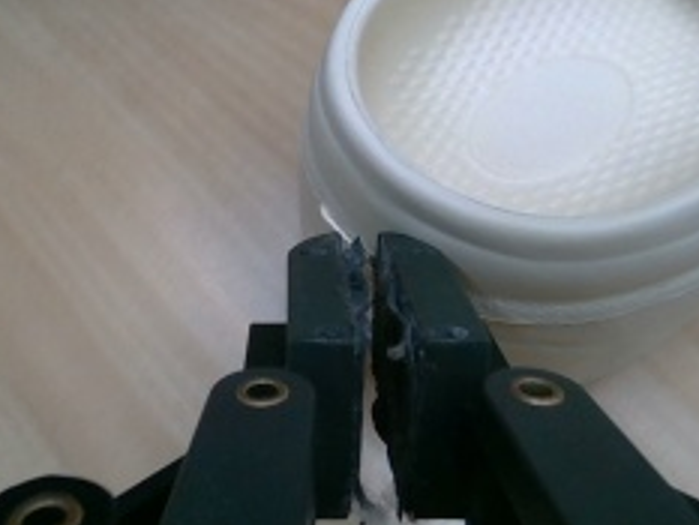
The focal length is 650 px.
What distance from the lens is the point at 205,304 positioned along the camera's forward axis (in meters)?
0.152

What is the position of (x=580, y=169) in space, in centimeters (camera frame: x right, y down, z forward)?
(4.2, -1.7, 12.2)

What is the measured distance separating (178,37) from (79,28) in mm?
31

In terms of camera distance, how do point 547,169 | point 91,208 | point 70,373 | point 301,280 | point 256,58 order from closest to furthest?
point 301,280, point 547,169, point 70,373, point 91,208, point 256,58

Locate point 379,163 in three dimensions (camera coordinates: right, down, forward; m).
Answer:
(0.004, -0.014, 0.092)

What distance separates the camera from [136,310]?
0.493 feet

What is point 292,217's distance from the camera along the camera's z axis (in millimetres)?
164

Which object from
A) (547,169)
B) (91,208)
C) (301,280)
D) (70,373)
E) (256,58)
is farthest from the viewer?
(256,58)

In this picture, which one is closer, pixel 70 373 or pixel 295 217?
pixel 70 373

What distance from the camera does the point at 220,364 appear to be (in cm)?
14.5

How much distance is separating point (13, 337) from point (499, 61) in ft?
0.406

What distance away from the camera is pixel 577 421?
6.7 cm

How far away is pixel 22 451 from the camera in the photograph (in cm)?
13.4

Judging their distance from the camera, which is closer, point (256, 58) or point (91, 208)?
point (91, 208)

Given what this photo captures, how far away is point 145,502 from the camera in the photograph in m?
0.062

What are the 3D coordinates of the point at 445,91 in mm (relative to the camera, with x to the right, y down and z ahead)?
(19, -34, 129)

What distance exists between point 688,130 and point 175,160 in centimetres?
11.9

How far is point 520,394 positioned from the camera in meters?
0.071

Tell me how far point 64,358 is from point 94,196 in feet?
0.145

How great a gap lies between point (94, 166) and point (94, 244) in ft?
0.080

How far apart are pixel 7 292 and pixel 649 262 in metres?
0.137

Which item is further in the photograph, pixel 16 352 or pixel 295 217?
pixel 295 217

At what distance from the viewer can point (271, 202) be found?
0.166 metres
